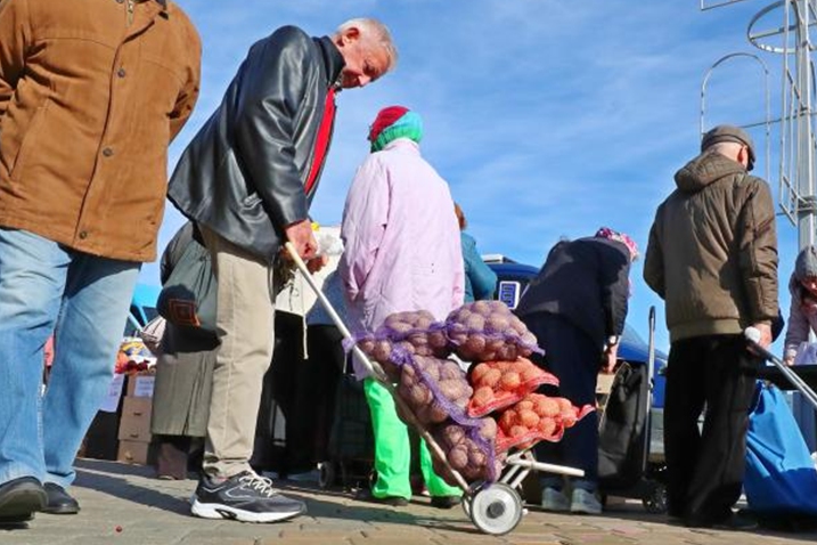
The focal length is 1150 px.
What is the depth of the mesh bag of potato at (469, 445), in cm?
438.3
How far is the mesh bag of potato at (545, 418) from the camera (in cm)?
452.7
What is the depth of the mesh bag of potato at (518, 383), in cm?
450.8
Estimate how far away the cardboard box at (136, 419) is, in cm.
990.6
